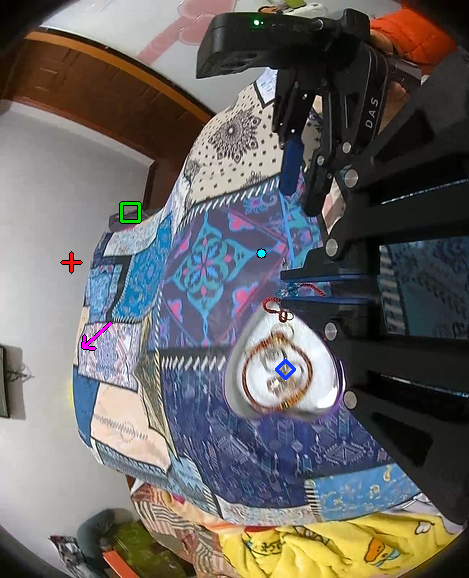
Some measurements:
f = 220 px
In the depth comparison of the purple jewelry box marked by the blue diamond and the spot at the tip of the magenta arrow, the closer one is the purple jewelry box marked by the blue diamond.
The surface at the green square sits 142.2 cm from the camera.
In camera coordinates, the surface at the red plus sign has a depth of 117.8 cm.
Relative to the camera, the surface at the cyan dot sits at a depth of 23.0 cm.
